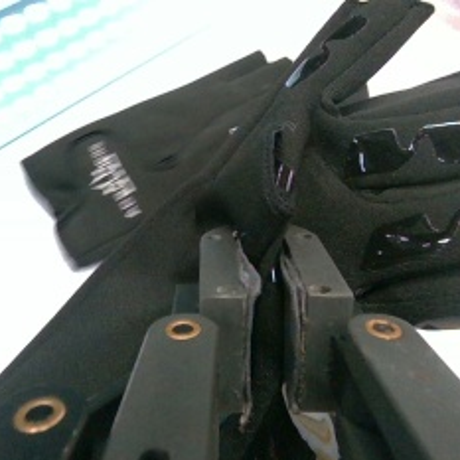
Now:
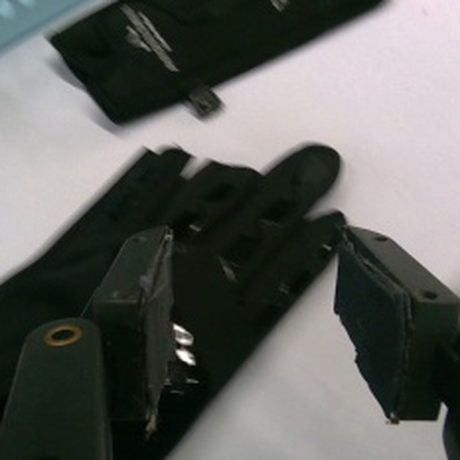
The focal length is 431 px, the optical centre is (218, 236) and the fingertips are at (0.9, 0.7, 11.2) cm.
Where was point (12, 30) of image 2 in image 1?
out of view
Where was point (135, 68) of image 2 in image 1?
[96, 212]
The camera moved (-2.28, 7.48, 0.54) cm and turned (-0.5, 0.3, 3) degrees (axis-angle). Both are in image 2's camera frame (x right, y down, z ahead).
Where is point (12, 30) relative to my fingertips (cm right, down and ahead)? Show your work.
Match in image 1: out of view, so can't triangulate
Depth ~ 26.5 cm
Right of the camera ~ -12.8 cm
Down from the camera ~ -12.8 cm
From the fingertips = (right, down, depth) - fingertips = (-12.8, -12.8, 26.5) - (0.9, 0.7, 11.2) = (-13.7, -13.5, 15.3) cm
If I closed now, would that point be between the fingertips? no
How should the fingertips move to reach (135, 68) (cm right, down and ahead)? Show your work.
Match in image 1: (96, 212)
Lens distortion: small
With the camera's turn undone = (96, 212) rotated by (0.5, -0.3, -3) degrees = (92, 215)
Disparity in y = 215 - 68 = 147 px
Pixels from centre = 215 - 236 = -21 px
Depth = (focal length * move down - pixels from centre * move ahead) / disparity = (431 * 7.48 - (-21) * 0.54) / 147 = (3223.88 - (-11.34)) / 147 = 3235.22 / 147 = 22.0 cm
Right of the camera = (x - centre x) * depth / focal length = (135 - 218) * 22.0 / 431 = -4.2 cm
Down from the camera = (y - centre y) * depth / focal length = (68 - 236) * 22.0 / 431 = -8.6 cm
From the fingertips = (right, down, depth) - fingertips = (-4.2, -8.6, 22.0) - (0.9, 0.7, 11.2) = (-5.1, -9.3, 10.8) cm
If I closed now, would that point be between the fingertips? no
